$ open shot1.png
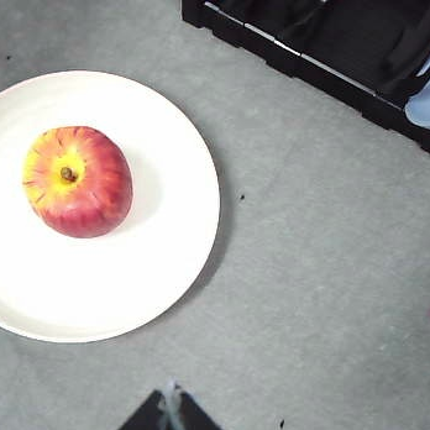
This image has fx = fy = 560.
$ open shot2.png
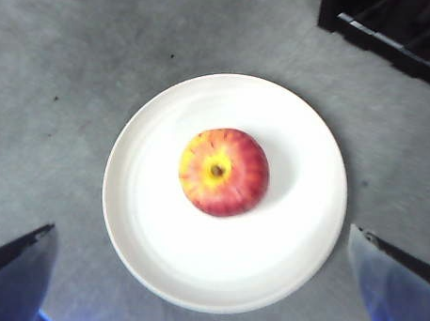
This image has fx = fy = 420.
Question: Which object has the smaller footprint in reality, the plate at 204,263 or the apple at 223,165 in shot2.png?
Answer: apple

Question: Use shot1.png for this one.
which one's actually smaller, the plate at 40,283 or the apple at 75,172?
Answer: apple

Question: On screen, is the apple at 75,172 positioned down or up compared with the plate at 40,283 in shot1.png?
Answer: up

